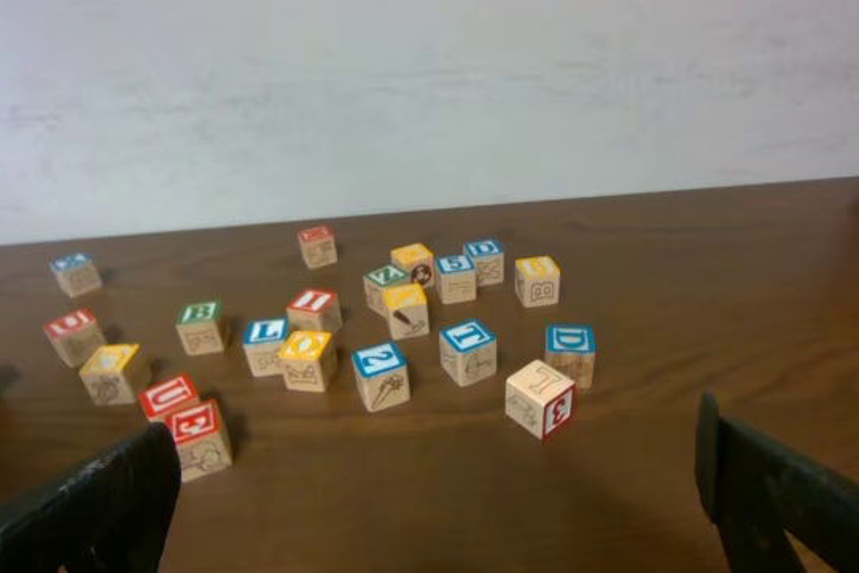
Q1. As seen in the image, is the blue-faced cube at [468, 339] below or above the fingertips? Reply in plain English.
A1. In the image, the blue-faced cube at [468, 339] is above the fingertips.

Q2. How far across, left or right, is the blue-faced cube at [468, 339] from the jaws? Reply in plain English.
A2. I'd say 2.2 cm right.

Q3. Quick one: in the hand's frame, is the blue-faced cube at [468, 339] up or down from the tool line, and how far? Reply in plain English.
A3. Move the gripper 10.8 cm down.

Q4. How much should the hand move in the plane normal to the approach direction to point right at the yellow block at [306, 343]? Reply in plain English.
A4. You'd move 8.9 cm left and 11.2 cm down.

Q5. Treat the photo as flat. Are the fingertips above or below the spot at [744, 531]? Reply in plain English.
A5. In the photo, the fingertips are above the spot at [744, 531].

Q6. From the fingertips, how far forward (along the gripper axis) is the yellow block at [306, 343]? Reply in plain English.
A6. 23.3 cm from the fingertips.

